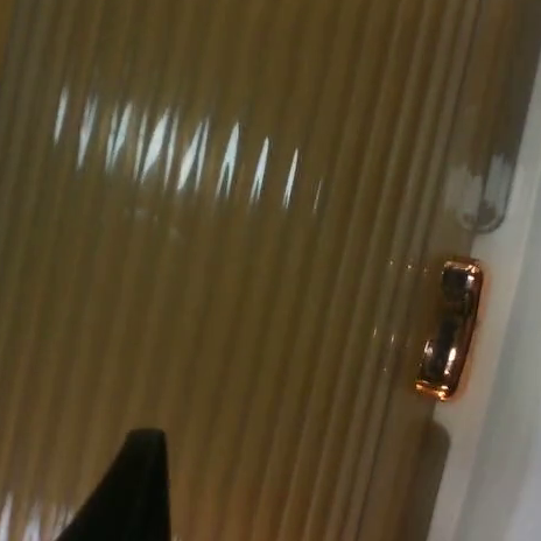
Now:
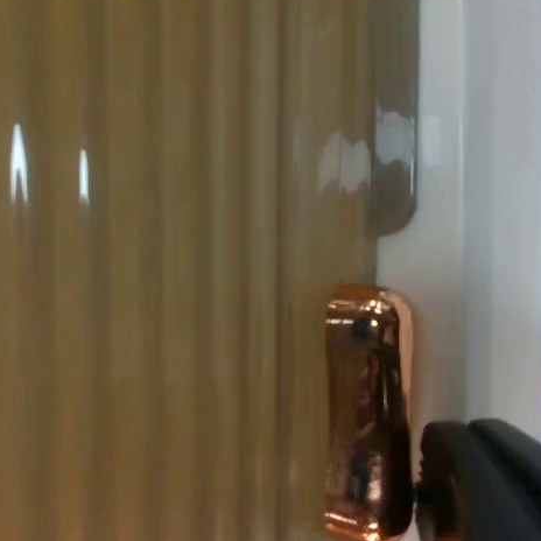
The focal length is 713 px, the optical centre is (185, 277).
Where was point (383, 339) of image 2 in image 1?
[472, 287]
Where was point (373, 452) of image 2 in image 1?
[452, 349]
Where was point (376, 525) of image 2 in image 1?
[446, 387]
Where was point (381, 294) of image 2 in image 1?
[477, 262]
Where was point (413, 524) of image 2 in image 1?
[466, 392]
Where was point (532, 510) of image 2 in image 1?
on the gripper
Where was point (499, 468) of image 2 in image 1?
on the gripper
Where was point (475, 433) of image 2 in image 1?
on the gripper
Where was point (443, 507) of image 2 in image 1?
on the gripper
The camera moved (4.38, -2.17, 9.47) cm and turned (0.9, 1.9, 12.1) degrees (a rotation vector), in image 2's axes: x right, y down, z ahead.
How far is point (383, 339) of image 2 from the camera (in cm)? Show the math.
Match in image 1: (472, 287)
Lens distortion: small
Corrected for the turn = (472, 287) rotated by (-0.9, -1.9, -12.1) degrees = (442, 241)
Disparity in y = 241 − 339 = -98 px
Pixels from centre = 241 − 277 = -36 px
Depth = (focal length × move down − pixels from centre × move ahead) / disparity = (713 × (-2.17) − (-36) × 9.47) / (-98) = (-1547.21 − (-340.92)) / (-98) = -1206.29 / (-98) = 12.3 cm
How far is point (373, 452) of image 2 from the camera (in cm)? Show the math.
Match in image 1: (452, 349)
Lens distortion: small
Corrected for the turn = (452, 349) rotated by (-0.9, -1.9, -12.1) degrees = (436, 305)
Disparity in y = 305 − 452 = -147 px
Pixels from centre = 305 − 277 = 28 px
Depth = (focal length × move down − pixels from centre × move ahead) / disparity = (713 × (-2.17) − 28 × 9.47) / (-147) = (-1547.21 − 265.16) / (-147) = -1812.37 / (-147) = 12.3 cm
